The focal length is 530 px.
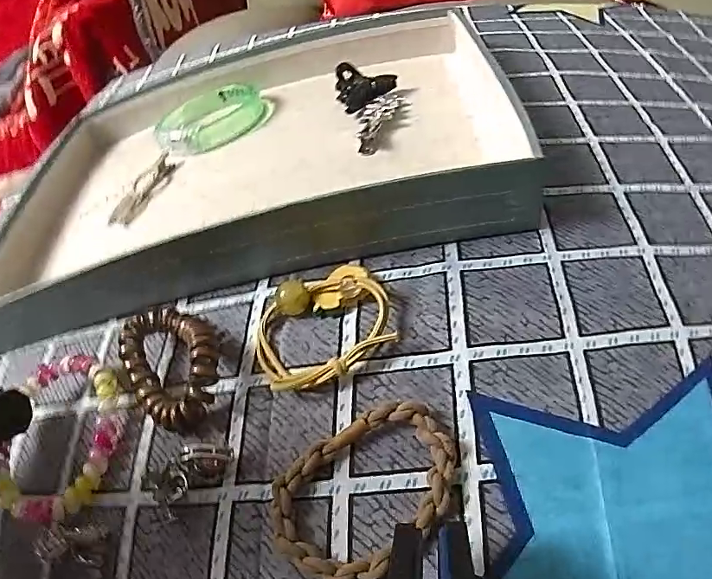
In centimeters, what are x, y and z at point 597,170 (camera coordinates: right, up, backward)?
(11.1, 6.1, -23.2)

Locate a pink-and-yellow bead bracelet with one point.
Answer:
(93, 455)

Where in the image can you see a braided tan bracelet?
(368,490)

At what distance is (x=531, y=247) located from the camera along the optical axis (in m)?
0.204

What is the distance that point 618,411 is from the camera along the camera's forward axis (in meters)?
0.148

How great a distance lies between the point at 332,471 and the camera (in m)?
0.158

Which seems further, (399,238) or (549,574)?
(399,238)

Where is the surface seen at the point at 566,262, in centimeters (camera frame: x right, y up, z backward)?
(8.0, 1.3, -19.5)

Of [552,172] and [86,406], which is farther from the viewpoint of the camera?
[552,172]

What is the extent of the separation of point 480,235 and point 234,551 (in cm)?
14.9

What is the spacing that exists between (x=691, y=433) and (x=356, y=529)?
108 mm

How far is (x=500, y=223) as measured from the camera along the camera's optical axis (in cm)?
20.7

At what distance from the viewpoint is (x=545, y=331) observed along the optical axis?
0.575 feet

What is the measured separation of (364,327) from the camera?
0.636ft

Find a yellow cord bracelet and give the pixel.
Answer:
(325, 326)

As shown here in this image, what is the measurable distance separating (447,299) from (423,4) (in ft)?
2.364

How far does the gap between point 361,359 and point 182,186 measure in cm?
17.8

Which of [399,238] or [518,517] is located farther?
[399,238]

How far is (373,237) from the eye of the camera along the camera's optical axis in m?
0.211

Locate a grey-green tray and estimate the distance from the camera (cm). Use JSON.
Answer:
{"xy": [266, 249], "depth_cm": 21.2}

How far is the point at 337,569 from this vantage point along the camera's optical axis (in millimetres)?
135
